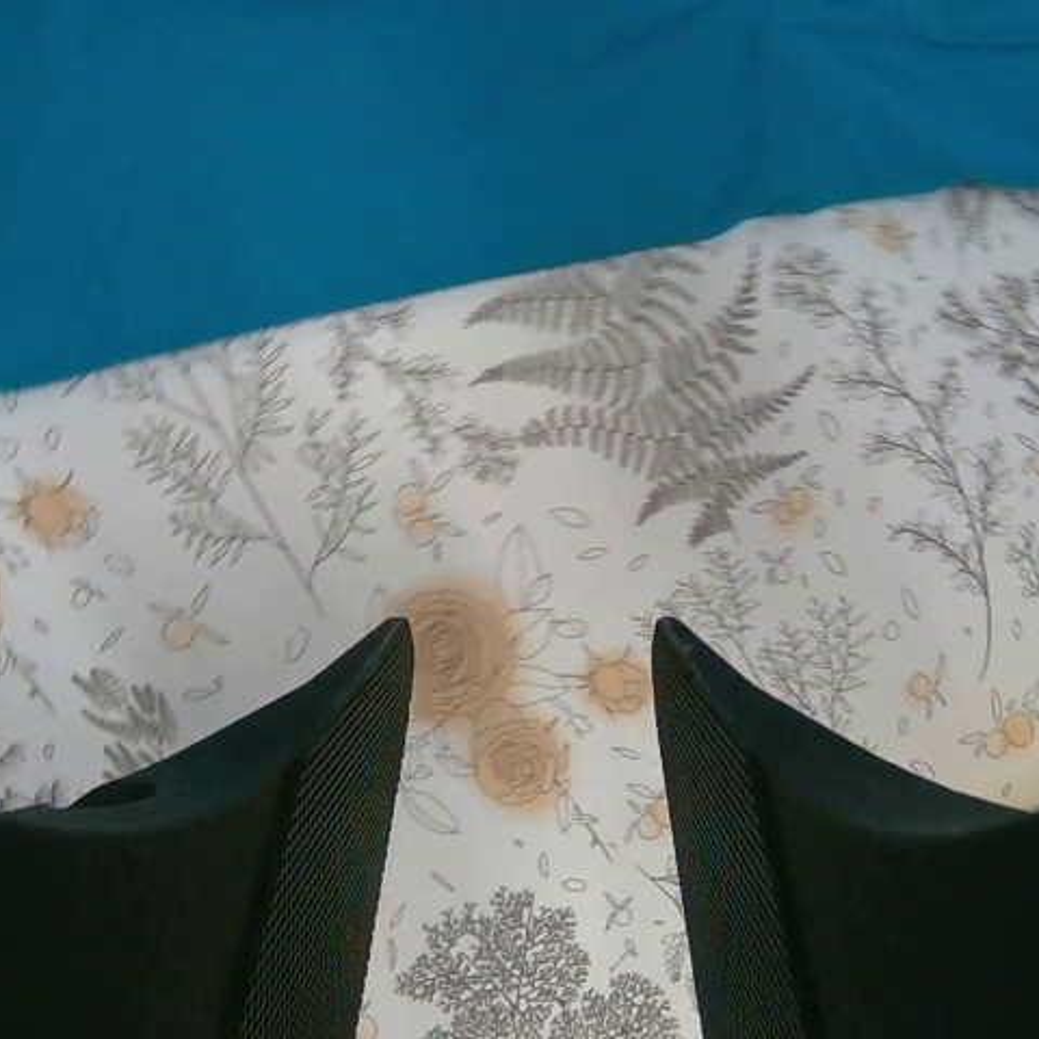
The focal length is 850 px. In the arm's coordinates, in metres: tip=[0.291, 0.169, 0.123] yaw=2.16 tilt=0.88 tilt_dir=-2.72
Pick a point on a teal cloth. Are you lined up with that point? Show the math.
Teal cloth: pixel (91, 182)
Spot straight below the gripper: (462, 587)
Error right in the picture ≈ -0.104 m
Error up in the picture ≈ 0.113 m
Picture right, in the arm's axes = (cos(yaw), sin(yaw)) = (cos(2.16), sin(2.16)) = (-0.556, 0.831)
Picture up, in the arm's axes = (-sin(yaw), cos(yaw)) = (-0.831, -0.556)
Move = error right × picture right + error up × picture up = -0.104 × (-0.556, 0.831) + 0.113 × (-0.831, -0.556) = (-0.036, -0.149) m
New position = tip + move = (0.291, 0.169) + (-0.036, -0.149) = (0.255, 0.020) m
Distance to move = √((-0.036)² + (-0.149)²) = 0.153 m
Lined up (within 0.02 m)? 0.153 ≥ 0.02, so no
